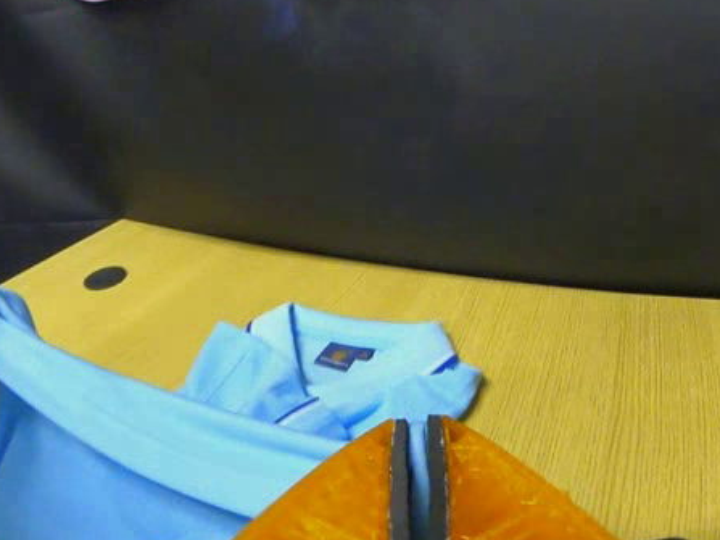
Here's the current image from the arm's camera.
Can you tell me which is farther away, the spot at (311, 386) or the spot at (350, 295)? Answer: the spot at (350, 295)
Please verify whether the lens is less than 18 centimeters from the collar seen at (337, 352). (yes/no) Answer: No
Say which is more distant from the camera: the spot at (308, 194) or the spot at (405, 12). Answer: the spot at (308, 194)
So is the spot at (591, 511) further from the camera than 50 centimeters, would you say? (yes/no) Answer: No
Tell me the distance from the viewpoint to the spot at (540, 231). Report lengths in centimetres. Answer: Roughly 43 centimeters from the viewpoint.
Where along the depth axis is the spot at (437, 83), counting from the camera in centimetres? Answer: About 38 centimeters from the camera.
